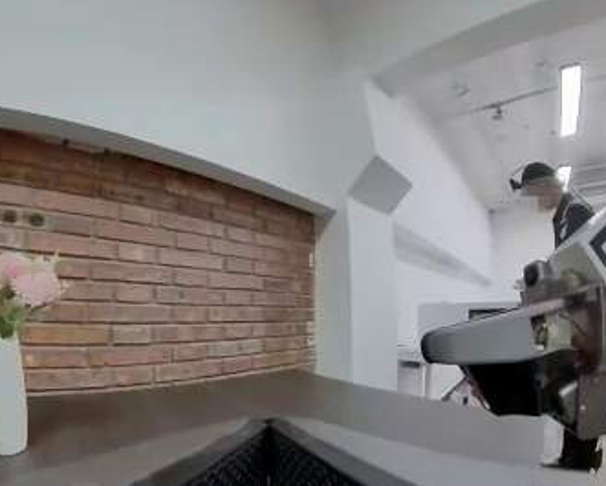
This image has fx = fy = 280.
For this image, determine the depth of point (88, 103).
about 56.4 cm

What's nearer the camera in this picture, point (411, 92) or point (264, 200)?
point (264, 200)

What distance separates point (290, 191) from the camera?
about 105.5 cm

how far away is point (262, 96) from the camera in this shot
about 104.5 cm

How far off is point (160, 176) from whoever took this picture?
about 81.8 cm

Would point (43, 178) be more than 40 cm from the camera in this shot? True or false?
true

